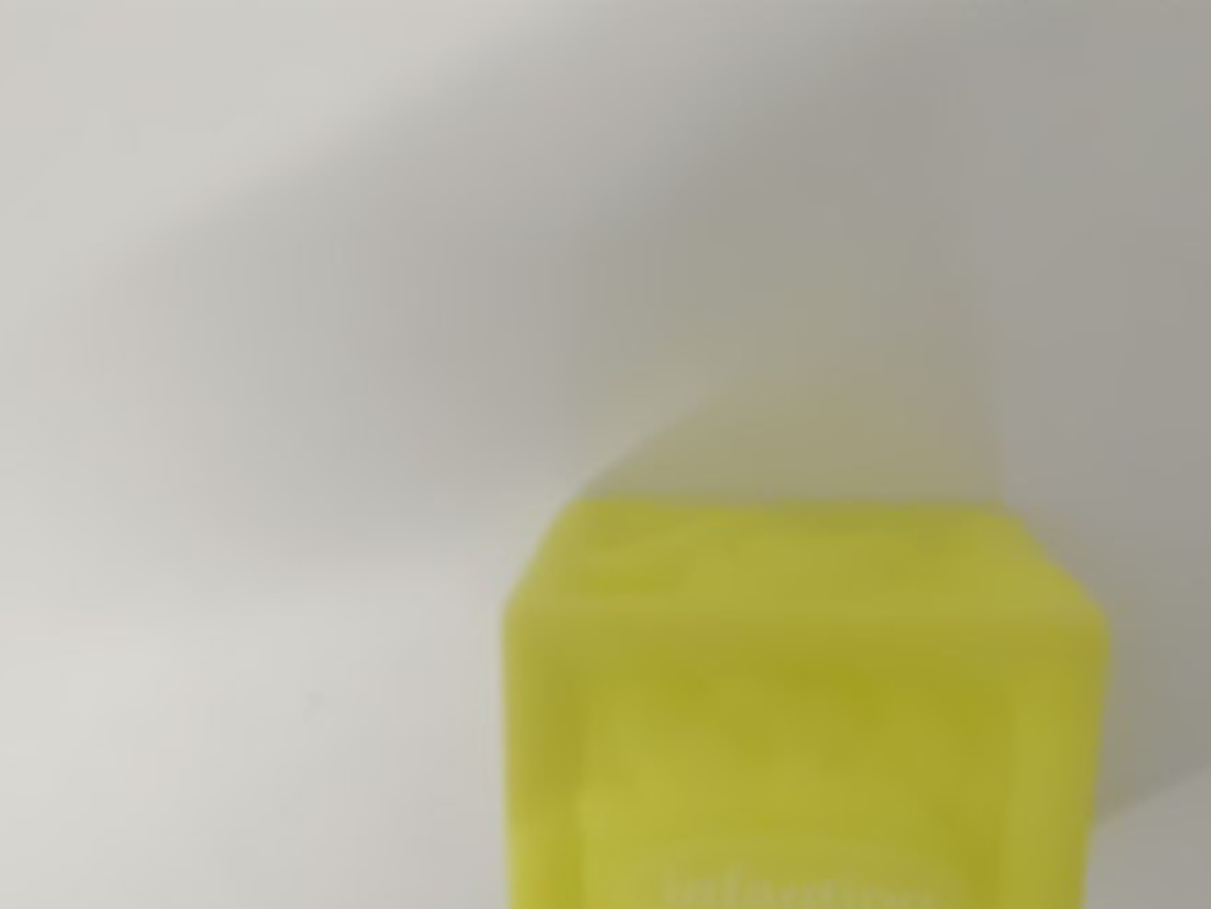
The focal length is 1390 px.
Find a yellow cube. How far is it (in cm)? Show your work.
Position in the image: (803, 726)
Edge pixels: (512, 819), (1089, 827)
Span in the image = sqrt((1089 - 512)**2 + (827 - 819)**2) = 577 px
True span ~ 5.2 cm
Depth = focal length * true span / span in the image = 1390 * 5.2 / 577 = 12.5 cm
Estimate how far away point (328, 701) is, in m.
0.177
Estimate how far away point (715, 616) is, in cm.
12.2
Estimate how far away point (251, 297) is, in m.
0.161
